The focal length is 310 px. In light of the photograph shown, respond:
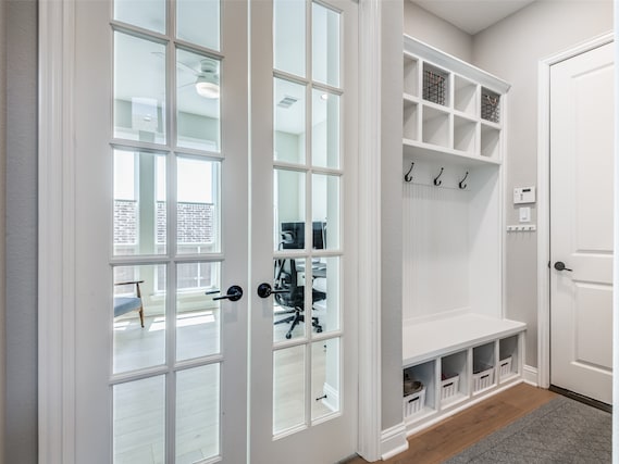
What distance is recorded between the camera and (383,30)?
1.69m

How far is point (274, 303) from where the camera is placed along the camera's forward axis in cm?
147

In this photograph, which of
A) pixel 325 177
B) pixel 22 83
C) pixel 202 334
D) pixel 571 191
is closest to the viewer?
pixel 22 83

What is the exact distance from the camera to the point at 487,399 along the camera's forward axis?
2248 mm

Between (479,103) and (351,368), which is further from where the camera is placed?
(479,103)

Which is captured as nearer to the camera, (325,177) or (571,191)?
(325,177)

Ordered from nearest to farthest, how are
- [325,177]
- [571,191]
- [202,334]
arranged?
1. [202,334]
2. [325,177]
3. [571,191]

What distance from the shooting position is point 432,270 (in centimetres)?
266

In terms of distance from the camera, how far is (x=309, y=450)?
1.53m

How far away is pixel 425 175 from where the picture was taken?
8.49 feet

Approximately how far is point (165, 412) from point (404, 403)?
1.40m

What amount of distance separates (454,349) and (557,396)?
992mm

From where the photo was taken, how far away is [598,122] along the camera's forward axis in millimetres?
2133

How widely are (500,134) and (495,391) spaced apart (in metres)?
2.15

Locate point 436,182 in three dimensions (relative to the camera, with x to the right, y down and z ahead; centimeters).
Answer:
(112, -44, 264)

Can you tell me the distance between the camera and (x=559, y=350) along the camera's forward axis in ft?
7.60

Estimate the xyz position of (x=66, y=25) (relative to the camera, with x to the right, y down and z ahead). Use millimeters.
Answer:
(-802, -686, 1057)

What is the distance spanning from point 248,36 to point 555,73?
2.47m

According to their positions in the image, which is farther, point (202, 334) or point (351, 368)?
point (351, 368)

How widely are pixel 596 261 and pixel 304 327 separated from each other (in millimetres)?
2201

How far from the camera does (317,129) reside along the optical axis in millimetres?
1584

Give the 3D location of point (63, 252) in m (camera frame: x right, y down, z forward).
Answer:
(-0.81, 0.07, 1.05)

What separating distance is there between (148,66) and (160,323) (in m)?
1.01
